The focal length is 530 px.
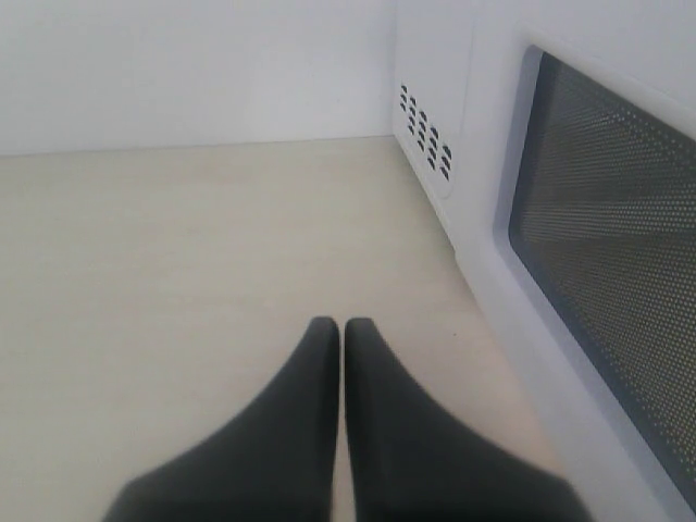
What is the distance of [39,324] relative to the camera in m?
0.391

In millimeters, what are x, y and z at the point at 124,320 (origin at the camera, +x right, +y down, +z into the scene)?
(-161, 61, 392)

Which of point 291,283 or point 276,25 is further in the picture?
point 276,25

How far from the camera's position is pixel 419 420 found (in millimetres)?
73

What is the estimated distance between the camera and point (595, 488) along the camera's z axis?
25.4 centimetres

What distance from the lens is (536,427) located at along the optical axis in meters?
0.310

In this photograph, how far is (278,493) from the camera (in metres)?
0.052

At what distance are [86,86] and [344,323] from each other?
58.7 cm

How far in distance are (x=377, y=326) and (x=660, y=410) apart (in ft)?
0.641

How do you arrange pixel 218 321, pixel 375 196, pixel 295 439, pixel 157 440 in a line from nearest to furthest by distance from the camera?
pixel 295 439 < pixel 157 440 < pixel 218 321 < pixel 375 196

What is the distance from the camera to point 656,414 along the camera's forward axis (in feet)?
0.718

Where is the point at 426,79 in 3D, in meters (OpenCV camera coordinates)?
(0.071, -0.137, 0.470)

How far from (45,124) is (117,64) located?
11.8cm

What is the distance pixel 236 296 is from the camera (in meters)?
0.413

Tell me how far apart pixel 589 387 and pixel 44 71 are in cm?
59.8

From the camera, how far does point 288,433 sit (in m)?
0.069

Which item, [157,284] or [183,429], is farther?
[157,284]

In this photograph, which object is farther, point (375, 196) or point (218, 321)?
point (375, 196)

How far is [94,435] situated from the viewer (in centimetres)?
31.2

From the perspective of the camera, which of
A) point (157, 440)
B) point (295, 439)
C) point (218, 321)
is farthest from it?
point (218, 321)

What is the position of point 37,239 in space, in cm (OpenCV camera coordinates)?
(-27.6, 0.3, 48.4)

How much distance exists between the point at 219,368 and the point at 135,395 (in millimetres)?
52
